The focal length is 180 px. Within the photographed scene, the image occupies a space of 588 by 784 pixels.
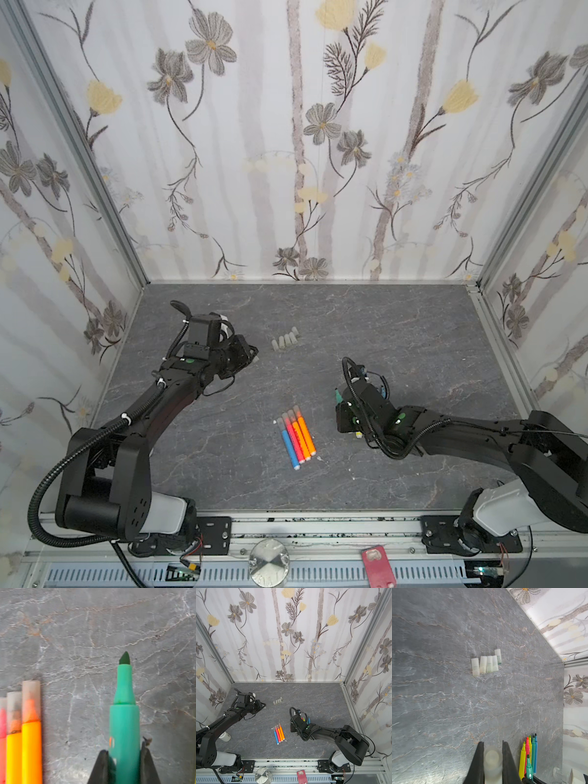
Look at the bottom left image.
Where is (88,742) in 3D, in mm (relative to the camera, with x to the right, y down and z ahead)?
(-6, 43, 159)

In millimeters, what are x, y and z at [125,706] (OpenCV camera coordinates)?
(14, 9, 87)

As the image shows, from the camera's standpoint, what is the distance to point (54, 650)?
18.4 cm

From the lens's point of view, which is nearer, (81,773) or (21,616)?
(81,773)

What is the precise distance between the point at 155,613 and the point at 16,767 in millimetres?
171

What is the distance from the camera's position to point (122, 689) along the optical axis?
3.52 inches

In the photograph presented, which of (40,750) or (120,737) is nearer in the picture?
(120,737)

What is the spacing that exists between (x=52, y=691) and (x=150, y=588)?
0.127 m

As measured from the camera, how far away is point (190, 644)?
13.0cm

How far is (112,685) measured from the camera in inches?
6.09

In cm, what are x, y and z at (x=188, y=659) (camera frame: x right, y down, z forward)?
(7.1, -1.9, 13.0)

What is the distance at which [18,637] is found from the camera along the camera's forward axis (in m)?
0.205

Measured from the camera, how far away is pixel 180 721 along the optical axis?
0.130 metres

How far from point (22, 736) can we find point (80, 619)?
0.113 metres

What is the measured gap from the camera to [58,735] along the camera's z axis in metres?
0.172

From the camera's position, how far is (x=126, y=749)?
0.281 ft

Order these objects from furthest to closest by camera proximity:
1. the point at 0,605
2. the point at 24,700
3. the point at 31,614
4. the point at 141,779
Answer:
the point at 0,605 → the point at 31,614 → the point at 24,700 → the point at 141,779

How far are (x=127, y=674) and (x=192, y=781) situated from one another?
91mm

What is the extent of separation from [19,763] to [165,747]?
0.404 feet

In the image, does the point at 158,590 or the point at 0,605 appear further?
the point at 0,605

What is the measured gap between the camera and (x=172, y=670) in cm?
13.5

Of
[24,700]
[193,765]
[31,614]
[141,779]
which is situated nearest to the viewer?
[141,779]

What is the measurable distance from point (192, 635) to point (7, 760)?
0.605 feet
